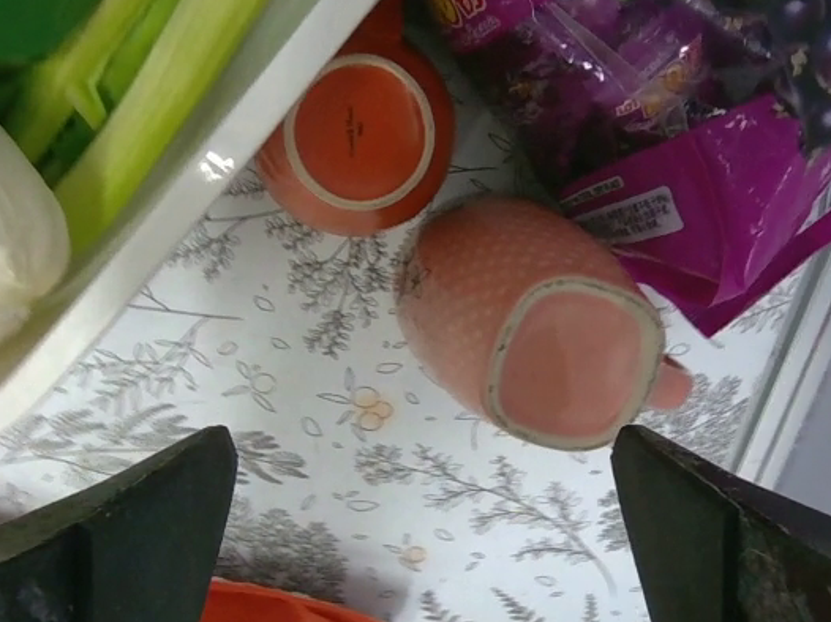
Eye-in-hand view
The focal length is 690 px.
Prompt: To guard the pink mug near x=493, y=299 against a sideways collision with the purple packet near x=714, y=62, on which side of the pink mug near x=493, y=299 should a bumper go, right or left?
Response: right

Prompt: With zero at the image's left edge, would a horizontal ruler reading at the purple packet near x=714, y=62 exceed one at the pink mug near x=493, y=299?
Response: yes

